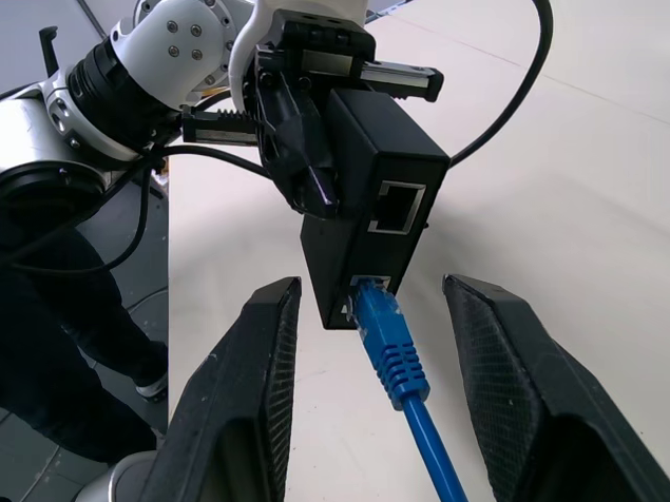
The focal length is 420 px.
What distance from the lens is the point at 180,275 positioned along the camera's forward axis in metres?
0.344

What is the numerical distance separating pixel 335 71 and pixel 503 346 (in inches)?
4.44

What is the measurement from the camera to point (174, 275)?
1.135ft

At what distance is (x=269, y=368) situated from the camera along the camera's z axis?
0.209ft

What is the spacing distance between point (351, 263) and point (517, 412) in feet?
0.192

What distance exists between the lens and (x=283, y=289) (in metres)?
0.092

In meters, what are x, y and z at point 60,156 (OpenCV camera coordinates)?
(-0.154, -0.053, 0.230)

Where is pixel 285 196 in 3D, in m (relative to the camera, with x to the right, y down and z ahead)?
(-0.015, -0.016, 0.126)

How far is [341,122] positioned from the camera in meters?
0.111

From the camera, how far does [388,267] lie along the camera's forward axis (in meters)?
0.116

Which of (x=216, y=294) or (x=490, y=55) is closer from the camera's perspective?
(x=216, y=294)

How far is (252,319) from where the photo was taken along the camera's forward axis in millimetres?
74

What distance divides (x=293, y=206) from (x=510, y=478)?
0.088 m

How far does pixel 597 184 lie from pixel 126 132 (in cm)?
29.2

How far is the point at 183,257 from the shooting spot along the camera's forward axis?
360 mm

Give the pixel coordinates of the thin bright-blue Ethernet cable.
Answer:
(398, 352)
